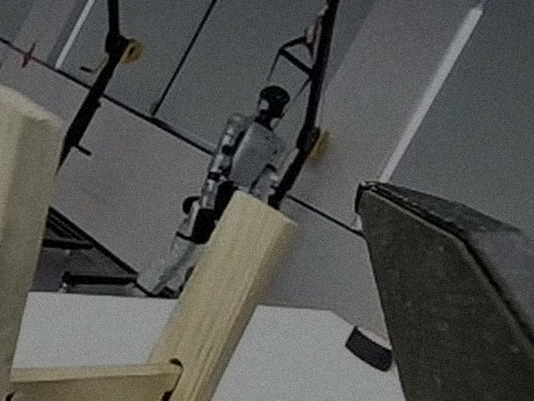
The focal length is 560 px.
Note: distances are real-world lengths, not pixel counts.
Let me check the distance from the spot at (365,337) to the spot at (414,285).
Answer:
107.5 centimeters
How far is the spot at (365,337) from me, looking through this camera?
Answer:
112.1 centimeters
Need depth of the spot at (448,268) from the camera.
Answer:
7.6 centimeters
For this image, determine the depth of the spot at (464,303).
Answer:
7.2 centimeters
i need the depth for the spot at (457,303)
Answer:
7.4 centimeters
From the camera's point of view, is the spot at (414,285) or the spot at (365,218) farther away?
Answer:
the spot at (365,218)
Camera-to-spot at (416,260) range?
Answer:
8.5 centimeters
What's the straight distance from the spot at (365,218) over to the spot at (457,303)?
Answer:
3.3 centimeters
